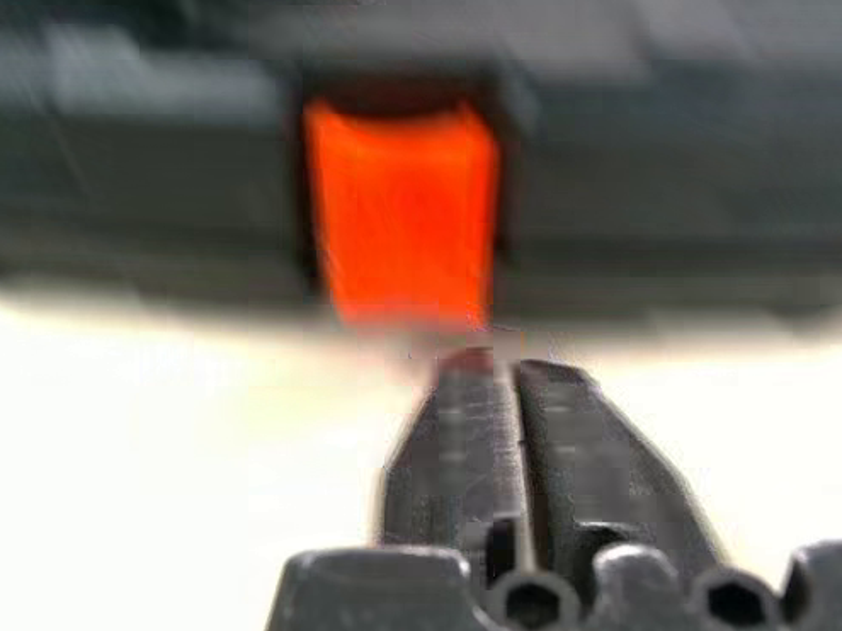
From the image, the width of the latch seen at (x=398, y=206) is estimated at 3 centimetres.
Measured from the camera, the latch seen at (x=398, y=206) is 11 centimetres away.
